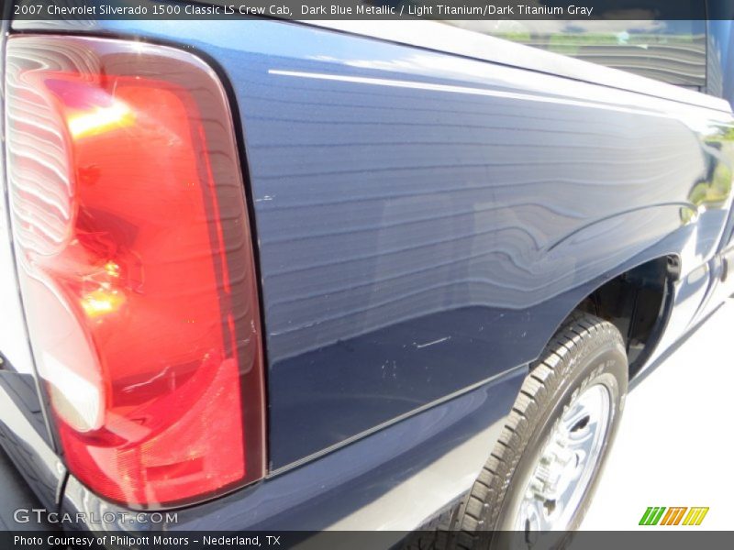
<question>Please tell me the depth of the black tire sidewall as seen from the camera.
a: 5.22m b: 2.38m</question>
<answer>b</answer>
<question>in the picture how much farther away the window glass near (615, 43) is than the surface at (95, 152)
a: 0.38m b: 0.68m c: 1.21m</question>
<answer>c</answer>
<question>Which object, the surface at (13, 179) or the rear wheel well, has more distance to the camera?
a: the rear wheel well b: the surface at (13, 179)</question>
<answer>a</answer>
